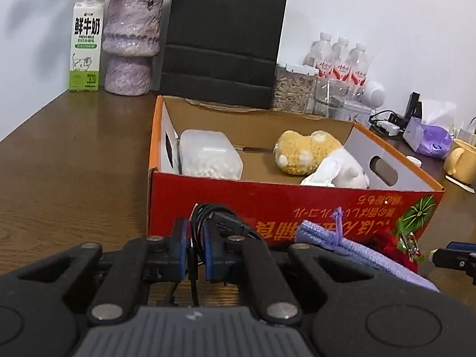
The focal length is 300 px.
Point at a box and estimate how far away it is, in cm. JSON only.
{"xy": [270, 200], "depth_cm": 22.8}
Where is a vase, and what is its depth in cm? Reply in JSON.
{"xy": [132, 26], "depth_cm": 59.8}
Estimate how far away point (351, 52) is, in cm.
74.2
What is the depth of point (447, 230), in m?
0.306
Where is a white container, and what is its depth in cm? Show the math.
Position in the image: (208, 154)
Opposite edges: (179, 152), (239, 156)
Span in the image = sqrt((239 - 179)^2 + (156 - 152)^2) = 60 px
True span ≈ 6.8 cm
Distance = focal length * true span / span in the image = 300 * 6.8 / 60 = 34.0 cm
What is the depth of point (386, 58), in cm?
76.3
